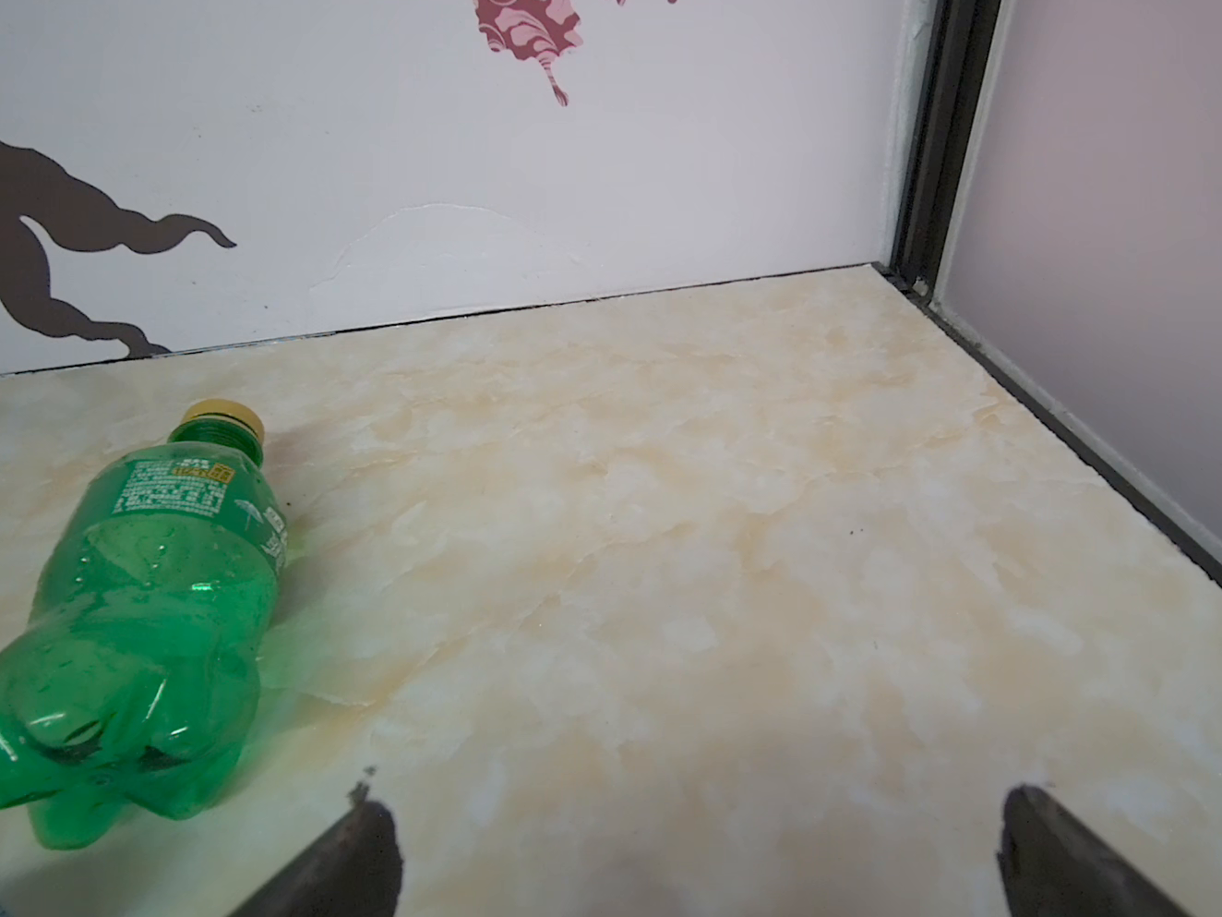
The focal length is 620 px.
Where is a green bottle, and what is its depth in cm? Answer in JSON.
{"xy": [111, 705], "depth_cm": 15.9}
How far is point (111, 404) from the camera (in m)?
0.35
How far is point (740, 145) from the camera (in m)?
0.45
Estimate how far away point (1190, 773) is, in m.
0.19
